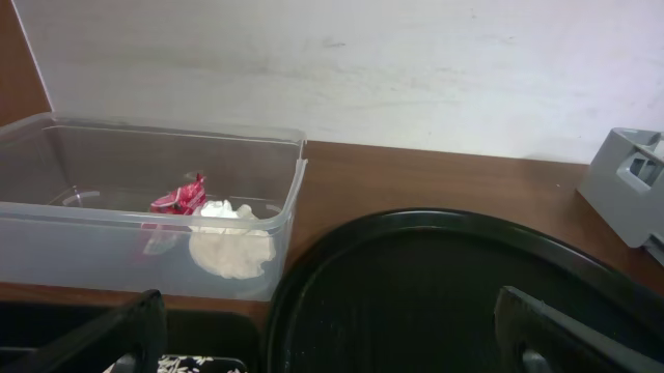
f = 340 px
Range to pixel (71,21)? -> 55cm
In this image, which is closer: pixel (361,277) or pixel (268,174)? -> pixel (361,277)
Which lies at the greater depth: pixel (443,303) or pixel (448,152)? -> pixel (448,152)
In this picture, how far from the camera is pixel (337,110)? -> 60cm
depth of pixel (101,146) -> 41cm
